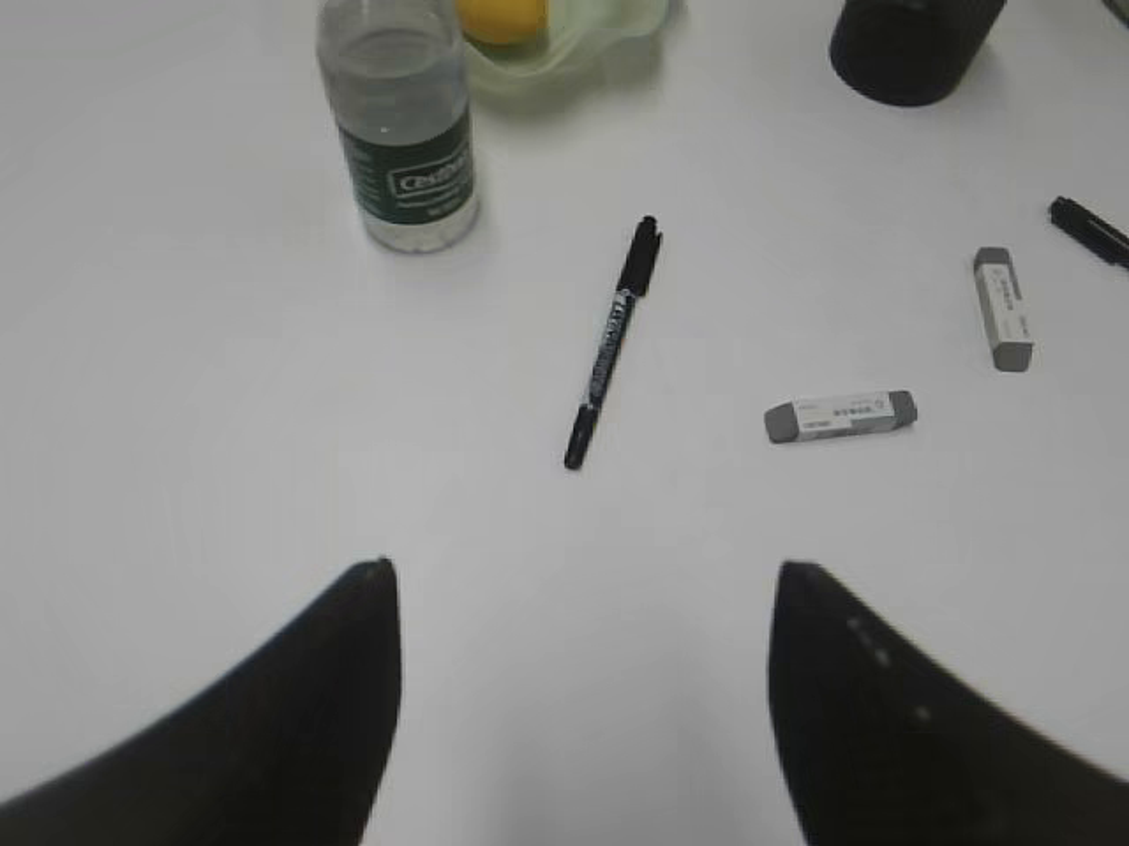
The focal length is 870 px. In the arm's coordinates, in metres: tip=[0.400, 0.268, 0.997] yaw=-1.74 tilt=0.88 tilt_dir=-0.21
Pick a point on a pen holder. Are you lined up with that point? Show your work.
Pen holder: pixel (900, 51)
Where the gripper would land if lowered vertically: (541, 784)
Error right in the picture ≈ 0.181 m
Error up in the picture ≈ 0.358 m
Picture right, in the arm's axes = (cos(yaw), sin(yaw)) = (cos(-1.74), sin(-1.74)) = (-0.168, -0.986)
Picture up, in the arm's axes = (-sin(yaw), cos(yaw)) = (0.986, -0.168)
Move = error right × picture right + error up × picture up = 0.181 × (-0.168, -0.986) + 0.358 × (0.986, -0.168) = (0.323, -0.239) m
New position = tip + move = (0.400, 0.268) + (0.323, -0.239) = (0.723, 0.029) m
Distance to move = √(0.323² + (-0.239)²) = 0.402 m
Lined up (within 0.02 m)? 0.402 ≥ 0.02, so no
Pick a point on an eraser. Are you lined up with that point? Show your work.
Eraser: pixel (997, 282)
Where the gripper would land if lowered vertically: (541, 784)
Error right in the picture ≈ 0.214 m
Error up in the picture ≈ 0.224 m
Picture right, in the arm's axes = (cos(yaw), sin(yaw)) = (cos(-1.74), sin(-1.74)) = (-0.168, -0.986)
Picture up, in the arm's axes = (-sin(yaw), cos(yaw)) = (0.986, -0.168)
Move = error right × picture right + error up × picture up = 0.214 × (-0.168, -0.986) + 0.224 × (0.986, -0.168) = (0.185, -0.249) m
New position = tip + move = (0.400, 0.268) + (0.185, -0.249) = (0.585, 0.019) m
Distance to move = √(0.185² + (-0.249)²) = 0.310 m
Lined up (within 0.02 m)? 0.310 ≥ 0.02, so no
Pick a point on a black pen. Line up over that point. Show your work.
Black pen: pixel (632, 286)
Where the gripper would land if lowered vertically: (541, 784)
Error right in the picture ≈ 0.038 m
Error up in the picture ≈ 0.217 m
Picture right, in the arm's axes = (cos(yaw), sin(yaw)) = (cos(-1.74), sin(-1.74)) = (-0.168, -0.986)
Picture up, in the arm's axes = (-sin(yaw), cos(yaw)) = (0.986, -0.168)
Move = error right × picture right + error up × picture up = 0.038 × (-0.168, -0.986) + 0.217 × (0.986, -0.168) = (0.208, -0.074) m
New position = tip + move = (0.400, 0.268) + (0.208, -0.074) = (0.608, 0.194) m
Distance to move = √(0.208² + (-0.074)²) = 0.221 m
Lined up before moving (within 0.02 m)? 0.221 ≥ 0.02, so no
